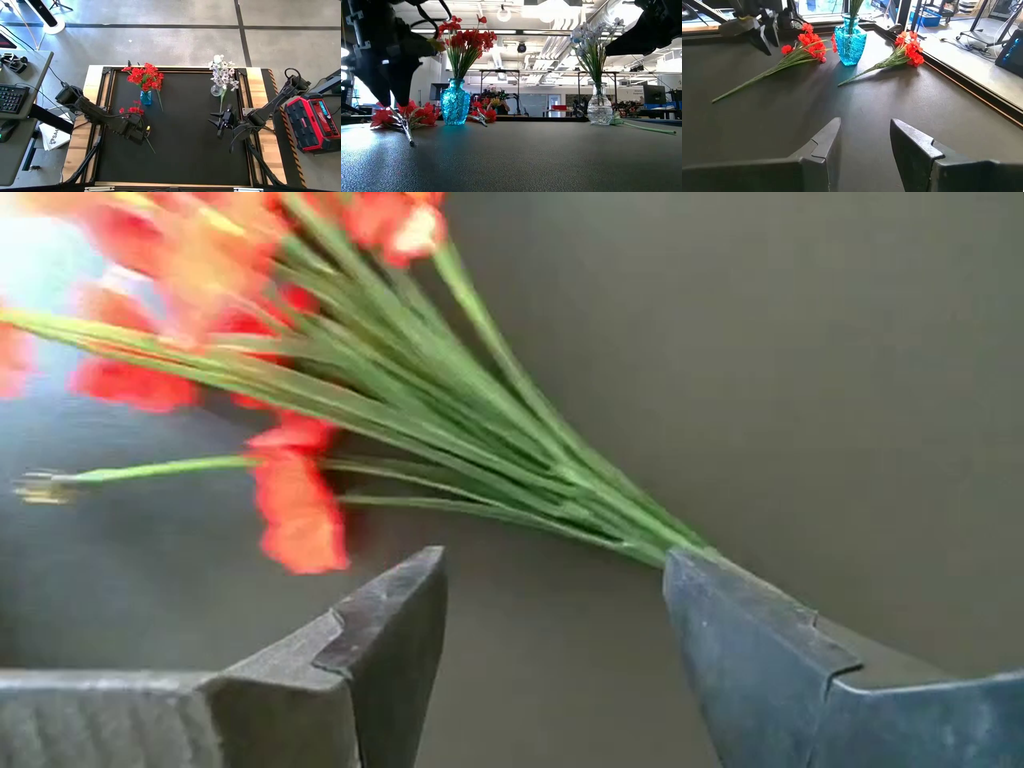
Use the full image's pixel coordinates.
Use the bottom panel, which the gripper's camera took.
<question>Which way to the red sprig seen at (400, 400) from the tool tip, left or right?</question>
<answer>Left</answer>
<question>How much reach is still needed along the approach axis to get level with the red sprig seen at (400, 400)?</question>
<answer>3.8 centimeters</answer>
